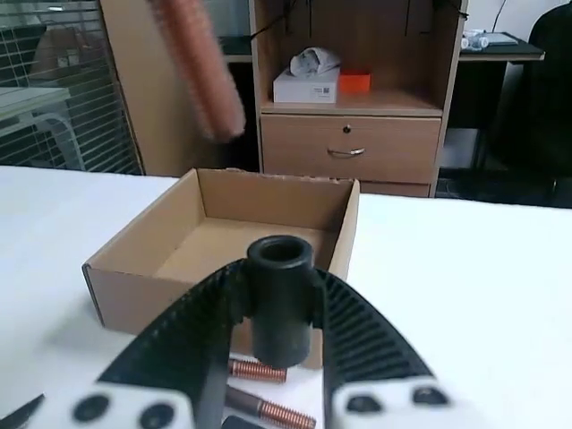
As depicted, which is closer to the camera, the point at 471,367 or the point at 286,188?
the point at 471,367

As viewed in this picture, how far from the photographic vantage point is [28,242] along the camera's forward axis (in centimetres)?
35.4

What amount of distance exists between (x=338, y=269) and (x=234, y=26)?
1306 millimetres

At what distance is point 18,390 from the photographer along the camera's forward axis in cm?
22.4

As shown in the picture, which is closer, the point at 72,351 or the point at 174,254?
the point at 72,351

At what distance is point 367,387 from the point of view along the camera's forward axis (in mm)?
79

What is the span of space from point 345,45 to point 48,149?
766mm

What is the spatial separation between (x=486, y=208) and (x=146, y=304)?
29.6 centimetres

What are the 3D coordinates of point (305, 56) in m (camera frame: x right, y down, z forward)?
(0.050, -0.400, 1.025)

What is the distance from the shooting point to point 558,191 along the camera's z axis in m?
1.087

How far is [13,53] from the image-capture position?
86.8 cm

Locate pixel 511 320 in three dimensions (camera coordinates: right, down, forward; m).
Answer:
(0.139, 0.065, 0.252)

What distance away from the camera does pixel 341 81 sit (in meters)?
1.049

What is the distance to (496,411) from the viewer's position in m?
0.202

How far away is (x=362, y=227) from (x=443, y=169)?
117.4cm

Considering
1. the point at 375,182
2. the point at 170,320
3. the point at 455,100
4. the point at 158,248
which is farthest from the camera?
the point at 455,100

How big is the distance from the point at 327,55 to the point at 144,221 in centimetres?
89.6

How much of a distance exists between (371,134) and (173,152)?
1.634 feet

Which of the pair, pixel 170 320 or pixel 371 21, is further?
pixel 371 21

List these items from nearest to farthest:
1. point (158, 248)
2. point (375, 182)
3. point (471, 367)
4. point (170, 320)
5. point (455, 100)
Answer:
point (170, 320) → point (471, 367) → point (158, 248) → point (375, 182) → point (455, 100)

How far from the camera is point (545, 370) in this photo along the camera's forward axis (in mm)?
220

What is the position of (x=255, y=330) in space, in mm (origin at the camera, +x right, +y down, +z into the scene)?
(-9, 35, 123)

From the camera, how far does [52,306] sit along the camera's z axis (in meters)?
0.282
